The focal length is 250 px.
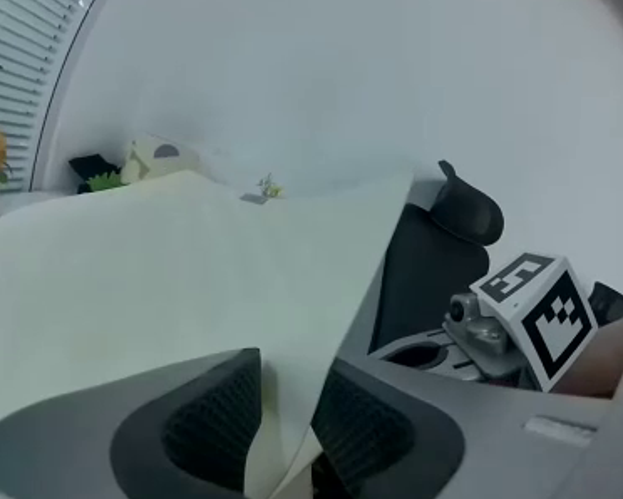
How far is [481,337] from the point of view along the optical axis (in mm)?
173

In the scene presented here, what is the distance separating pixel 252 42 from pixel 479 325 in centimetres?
76.4

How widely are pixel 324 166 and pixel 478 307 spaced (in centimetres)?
54.7

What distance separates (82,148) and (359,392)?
707 mm

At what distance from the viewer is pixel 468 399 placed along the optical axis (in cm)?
6.1

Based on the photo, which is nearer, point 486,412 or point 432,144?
point 486,412

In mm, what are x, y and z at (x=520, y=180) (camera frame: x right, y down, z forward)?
(696, -212, 696)

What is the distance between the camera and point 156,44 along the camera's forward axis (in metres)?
0.481

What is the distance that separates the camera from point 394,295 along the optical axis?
1.768ft

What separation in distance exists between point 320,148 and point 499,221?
0.548m

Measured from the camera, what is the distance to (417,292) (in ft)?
1.831

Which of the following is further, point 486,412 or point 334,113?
point 334,113

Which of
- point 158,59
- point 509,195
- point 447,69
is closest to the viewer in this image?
point 158,59

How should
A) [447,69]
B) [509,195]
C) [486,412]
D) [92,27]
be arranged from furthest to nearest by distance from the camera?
[509,195] > [447,69] > [92,27] > [486,412]

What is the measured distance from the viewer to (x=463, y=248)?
616mm

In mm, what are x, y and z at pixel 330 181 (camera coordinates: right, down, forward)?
(54, -185, 673)

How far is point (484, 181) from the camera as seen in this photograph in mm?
693

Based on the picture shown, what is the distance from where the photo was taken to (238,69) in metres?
0.556

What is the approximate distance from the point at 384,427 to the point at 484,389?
1.21 inches

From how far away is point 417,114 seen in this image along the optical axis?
2.065 feet

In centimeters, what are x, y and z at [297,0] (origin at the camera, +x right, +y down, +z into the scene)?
(-2.5, -68.3, 50.5)

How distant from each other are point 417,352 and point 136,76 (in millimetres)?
818

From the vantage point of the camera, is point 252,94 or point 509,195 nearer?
point 252,94
